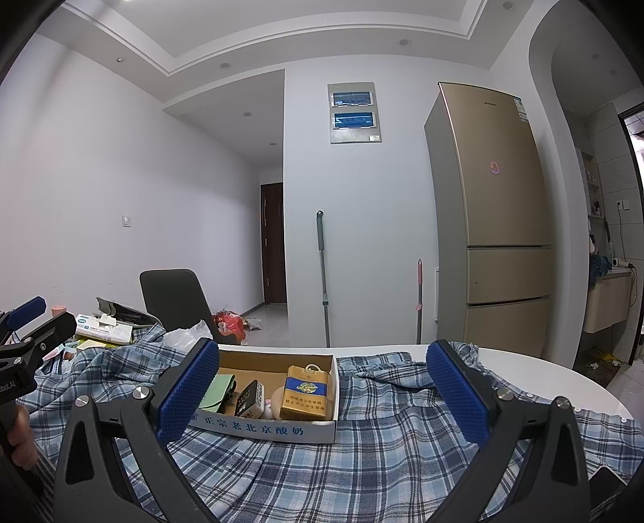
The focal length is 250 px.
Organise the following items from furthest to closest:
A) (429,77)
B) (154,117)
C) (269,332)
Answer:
(269,332)
(154,117)
(429,77)

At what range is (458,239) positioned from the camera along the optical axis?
1.02 meters

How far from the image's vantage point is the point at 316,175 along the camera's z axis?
1473mm

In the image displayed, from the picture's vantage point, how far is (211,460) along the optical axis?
0.636ft

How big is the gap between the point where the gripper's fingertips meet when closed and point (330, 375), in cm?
31.0

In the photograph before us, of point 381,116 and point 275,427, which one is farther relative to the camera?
point 381,116

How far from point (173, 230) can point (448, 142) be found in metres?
2.34

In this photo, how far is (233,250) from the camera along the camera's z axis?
3327 millimetres

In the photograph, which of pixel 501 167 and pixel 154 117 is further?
pixel 154 117

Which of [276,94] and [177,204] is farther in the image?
[177,204]

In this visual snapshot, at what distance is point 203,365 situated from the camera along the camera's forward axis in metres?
0.09

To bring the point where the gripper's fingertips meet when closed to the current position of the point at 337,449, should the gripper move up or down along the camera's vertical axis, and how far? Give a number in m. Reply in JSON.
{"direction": "down", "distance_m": 0.171}

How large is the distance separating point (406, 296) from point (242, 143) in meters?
2.94

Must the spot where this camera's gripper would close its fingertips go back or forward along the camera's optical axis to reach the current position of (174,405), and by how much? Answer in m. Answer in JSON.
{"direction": "back", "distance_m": 0.066}

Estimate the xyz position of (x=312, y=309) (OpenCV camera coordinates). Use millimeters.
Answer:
(-48, 250, 1517)

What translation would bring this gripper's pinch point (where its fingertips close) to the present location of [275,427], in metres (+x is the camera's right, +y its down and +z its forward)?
(-0.052, 0.144, 0.107)

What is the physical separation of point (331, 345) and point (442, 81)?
2067 mm

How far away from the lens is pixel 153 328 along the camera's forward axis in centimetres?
50.8

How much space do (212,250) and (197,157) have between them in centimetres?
114.3

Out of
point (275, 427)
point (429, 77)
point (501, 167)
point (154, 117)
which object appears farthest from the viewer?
point (154, 117)

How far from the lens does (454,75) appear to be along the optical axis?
1250 mm

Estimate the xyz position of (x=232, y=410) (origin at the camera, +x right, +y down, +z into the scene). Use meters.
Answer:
(-0.127, 0.204, 0.299)

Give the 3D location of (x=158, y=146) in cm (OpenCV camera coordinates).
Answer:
(-149.9, -113.5, 172.2)

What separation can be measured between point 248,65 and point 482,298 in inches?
87.43

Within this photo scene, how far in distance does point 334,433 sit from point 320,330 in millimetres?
1294

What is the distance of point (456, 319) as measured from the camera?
1.06 meters

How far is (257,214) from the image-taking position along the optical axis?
13.639 ft
